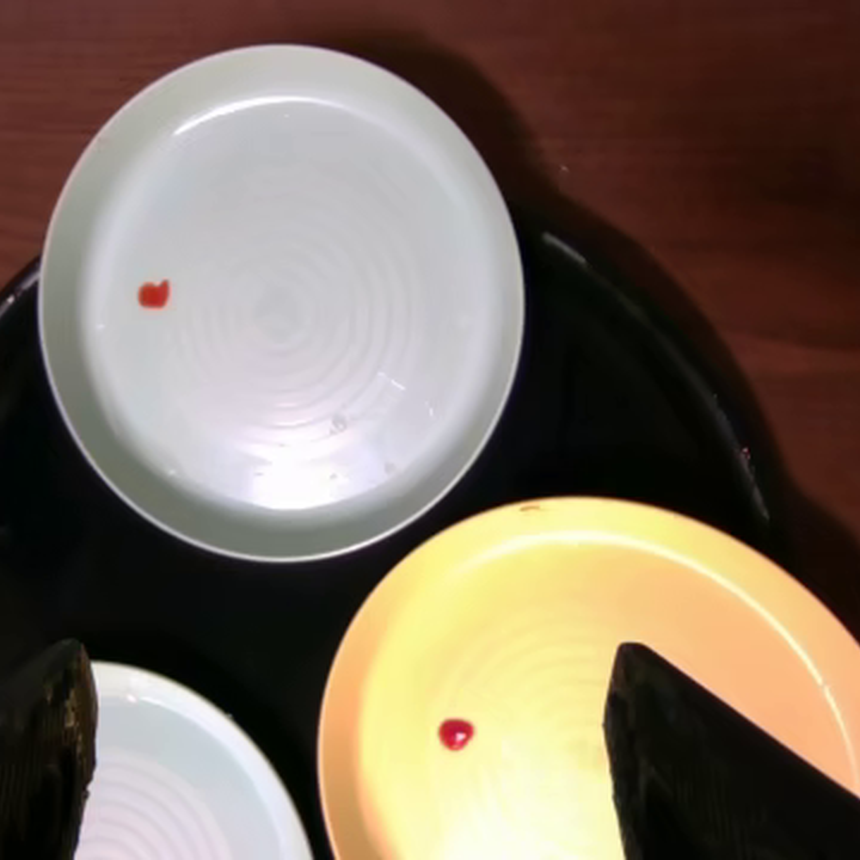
1. Figure out the distance from the fingertips to the yellow plate @ x=588, y=670.
[a] 203 millimetres
[b] 2084 millimetres
[c] 441 millimetres
[d] 959 millimetres
a
